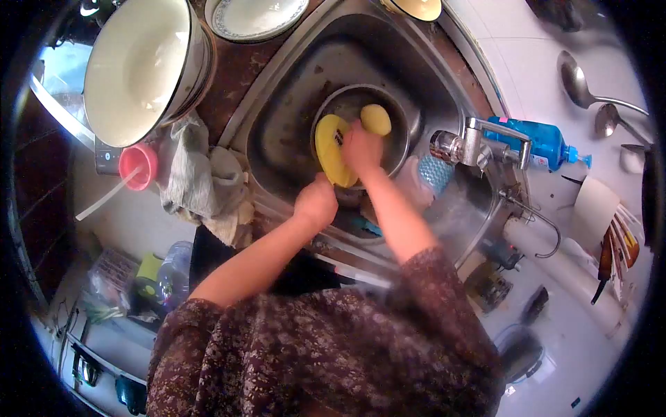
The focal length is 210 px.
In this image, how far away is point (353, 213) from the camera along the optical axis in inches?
20.15

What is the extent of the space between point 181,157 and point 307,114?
0.331 metres

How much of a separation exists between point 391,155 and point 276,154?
278 mm

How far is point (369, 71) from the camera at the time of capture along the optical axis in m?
0.469

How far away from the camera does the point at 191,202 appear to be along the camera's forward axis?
9.45 inches

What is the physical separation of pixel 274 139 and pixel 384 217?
11.27 inches

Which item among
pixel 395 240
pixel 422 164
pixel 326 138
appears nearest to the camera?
pixel 395 240

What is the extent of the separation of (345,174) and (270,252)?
25.4 centimetres

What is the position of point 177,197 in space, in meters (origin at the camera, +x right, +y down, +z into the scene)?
(-0.208, -0.001, 0.230)

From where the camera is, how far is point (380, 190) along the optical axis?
386 millimetres

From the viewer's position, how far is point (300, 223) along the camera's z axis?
0.299m

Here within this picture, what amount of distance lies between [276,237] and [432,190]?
34.4 cm

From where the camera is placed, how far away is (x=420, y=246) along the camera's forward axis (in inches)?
12.76

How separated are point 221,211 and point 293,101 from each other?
0.975ft

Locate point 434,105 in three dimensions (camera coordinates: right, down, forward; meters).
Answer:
(0.278, -0.256, 0.501)

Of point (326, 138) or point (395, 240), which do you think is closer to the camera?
point (395, 240)

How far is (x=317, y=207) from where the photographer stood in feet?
1.068

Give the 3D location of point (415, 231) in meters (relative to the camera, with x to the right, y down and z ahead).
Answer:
(0.138, 0.054, 0.335)

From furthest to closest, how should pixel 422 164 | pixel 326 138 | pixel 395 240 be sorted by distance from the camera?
1. pixel 422 164
2. pixel 326 138
3. pixel 395 240

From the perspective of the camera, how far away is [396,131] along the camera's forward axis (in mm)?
494

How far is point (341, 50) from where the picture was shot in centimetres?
43.3
